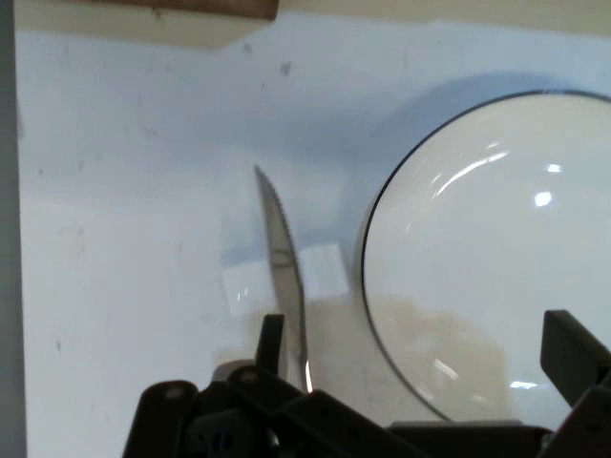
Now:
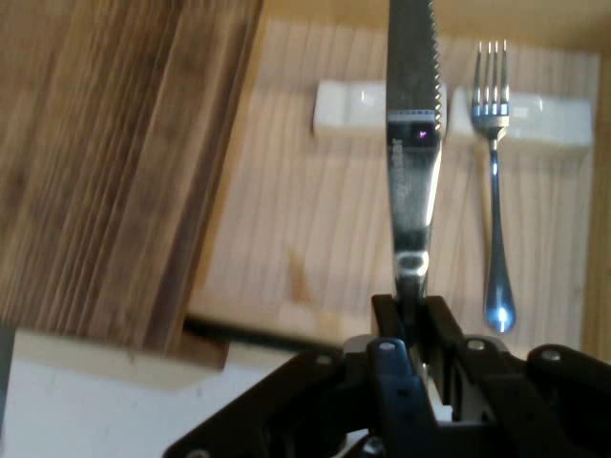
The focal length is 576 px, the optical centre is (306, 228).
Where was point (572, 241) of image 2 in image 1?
out of view
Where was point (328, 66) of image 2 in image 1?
out of view
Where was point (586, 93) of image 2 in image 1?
out of view
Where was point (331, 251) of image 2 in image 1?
out of view
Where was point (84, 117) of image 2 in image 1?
out of view
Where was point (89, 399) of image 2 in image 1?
[112, 68]
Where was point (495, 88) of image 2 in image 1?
out of view
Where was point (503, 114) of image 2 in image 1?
out of view
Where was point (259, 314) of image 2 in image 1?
out of view
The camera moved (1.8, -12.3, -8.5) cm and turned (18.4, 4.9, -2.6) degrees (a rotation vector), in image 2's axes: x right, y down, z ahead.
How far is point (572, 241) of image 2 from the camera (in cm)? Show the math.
Match in image 1: out of view, so can't triangulate
Depth ≈ 43.9 cm
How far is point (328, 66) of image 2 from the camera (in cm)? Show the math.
Match in image 1: out of view, so can't triangulate
Depth ≈ 50.0 cm
